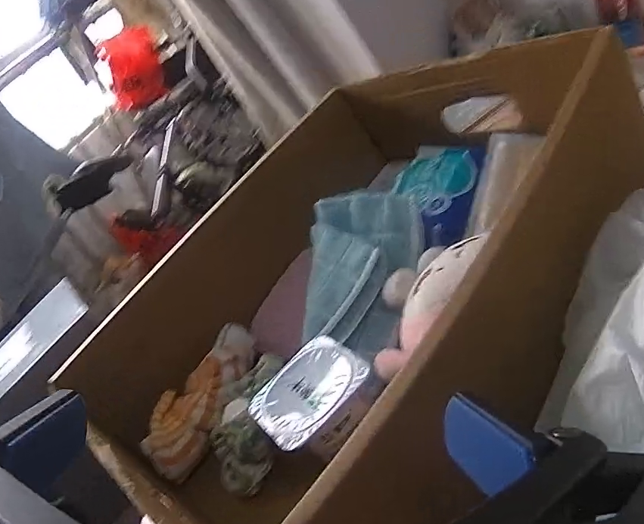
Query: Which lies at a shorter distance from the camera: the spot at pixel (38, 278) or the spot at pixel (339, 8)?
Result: the spot at pixel (339, 8)
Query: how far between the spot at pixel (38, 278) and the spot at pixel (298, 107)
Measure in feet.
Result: 4.4 ft
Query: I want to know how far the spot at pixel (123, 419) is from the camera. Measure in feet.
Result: 1.4 ft
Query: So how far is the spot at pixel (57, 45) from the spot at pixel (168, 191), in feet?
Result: 3.6 ft
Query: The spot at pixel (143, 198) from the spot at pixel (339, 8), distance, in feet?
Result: 3.6 ft
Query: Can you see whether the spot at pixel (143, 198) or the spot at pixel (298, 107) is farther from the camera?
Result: the spot at pixel (143, 198)
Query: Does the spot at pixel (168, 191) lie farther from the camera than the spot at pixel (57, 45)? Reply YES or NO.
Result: NO
